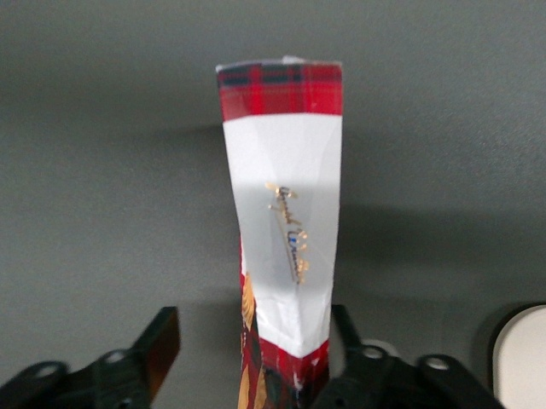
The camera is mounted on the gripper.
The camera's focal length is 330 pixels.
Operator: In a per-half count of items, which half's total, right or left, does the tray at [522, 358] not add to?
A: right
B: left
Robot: B
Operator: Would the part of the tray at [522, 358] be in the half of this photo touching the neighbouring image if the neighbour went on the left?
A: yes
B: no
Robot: B
